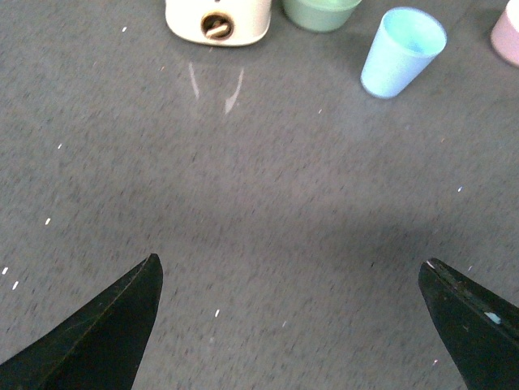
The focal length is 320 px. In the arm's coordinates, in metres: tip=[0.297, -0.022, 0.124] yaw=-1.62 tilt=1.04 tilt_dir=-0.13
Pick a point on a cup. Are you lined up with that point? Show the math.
Cup: at (409, 40)
Spot straight below the gripper: (229, 337)
Error right in the image ≈ 0.194 m
Error up in the image ≈ 0.335 m
Image right, in the arm's axes = (cos(yaw), sin(yaw)) = (cos(-1.62), sin(-1.62)) = (-0.049, -0.999)
Image up, in the arm's axes = (-sin(yaw), cos(yaw)) = (0.999, -0.049)
Move = error right · image right + error up · image up = 0.194 · (-0.049, -0.999) + 0.335 · (0.999, -0.049) = (0.325, -0.210) m
Target = tip + move = (0.297, -0.022) + (0.325, -0.210) = (0.622, -0.232) m
Length of the move = √(0.325² + (-0.210)²) = 0.387 m
Lined up (within 0.02 m)? 0.387 ≥ 0.02, so no
